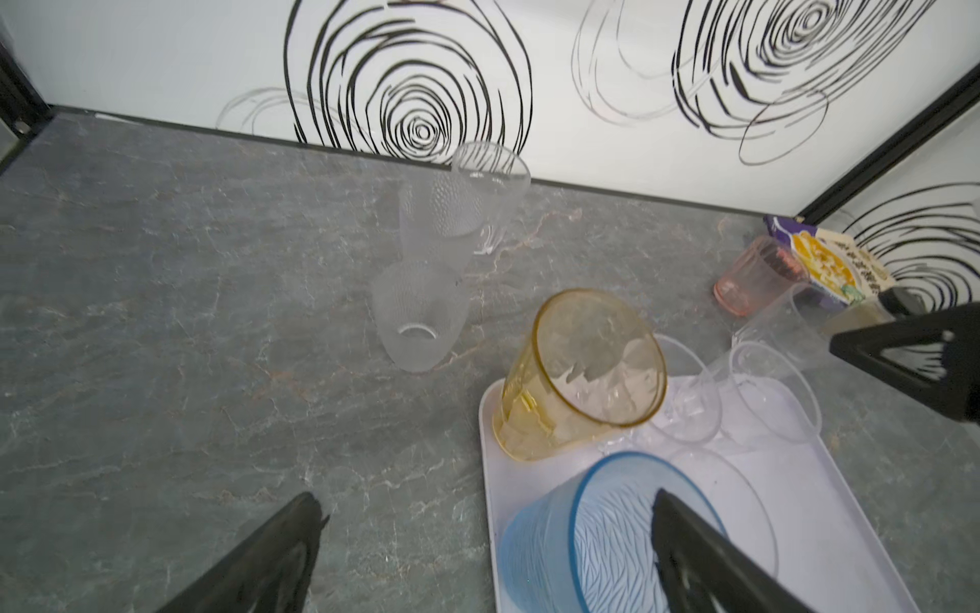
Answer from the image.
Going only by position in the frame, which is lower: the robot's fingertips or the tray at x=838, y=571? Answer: In the frame, the tray at x=838, y=571 appears lower than the robot's fingertips.
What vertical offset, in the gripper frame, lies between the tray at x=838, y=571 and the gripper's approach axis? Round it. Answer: Shift 25 cm down to line up.
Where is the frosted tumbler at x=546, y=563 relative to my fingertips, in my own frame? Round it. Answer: To get to the frosted tumbler at x=546, y=563: 3 cm right, 9 cm down and 3 cm forward.
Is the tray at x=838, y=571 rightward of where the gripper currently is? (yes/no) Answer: Yes.
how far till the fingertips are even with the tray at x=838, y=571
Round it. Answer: About 12 cm, forward only.
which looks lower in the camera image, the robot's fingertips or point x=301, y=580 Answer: In the camera image, point x=301, y=580 appears lower than the robot's fingertips.
